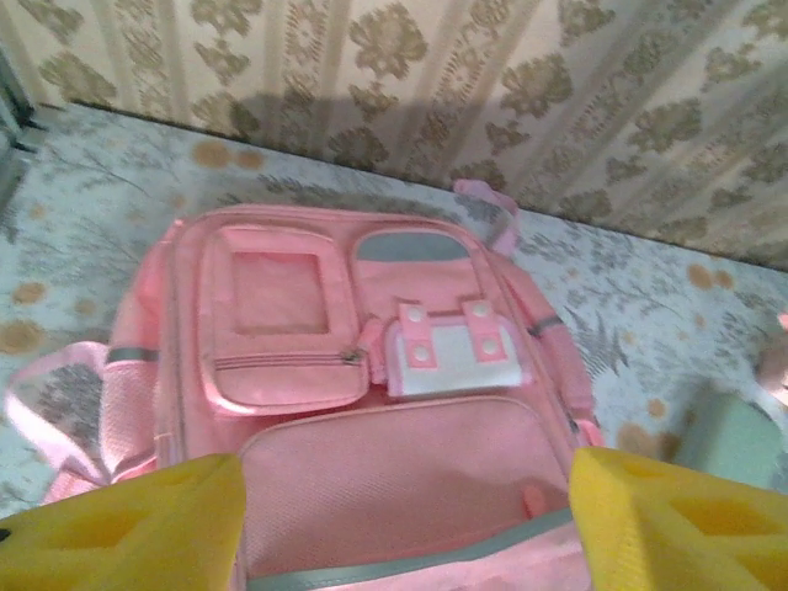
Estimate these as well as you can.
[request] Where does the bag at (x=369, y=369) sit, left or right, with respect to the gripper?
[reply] My answer: left.
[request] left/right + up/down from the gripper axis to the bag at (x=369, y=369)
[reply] Go 0.024 m to the left and 0.135 m down.
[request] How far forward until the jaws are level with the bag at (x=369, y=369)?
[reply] 0.230 m.
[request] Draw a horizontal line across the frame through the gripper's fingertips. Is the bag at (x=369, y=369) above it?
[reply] Yes.
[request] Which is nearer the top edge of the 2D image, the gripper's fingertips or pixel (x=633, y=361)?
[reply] Pixel (x=633, y=361) is closer to the top edge than the gripper's fingertips.
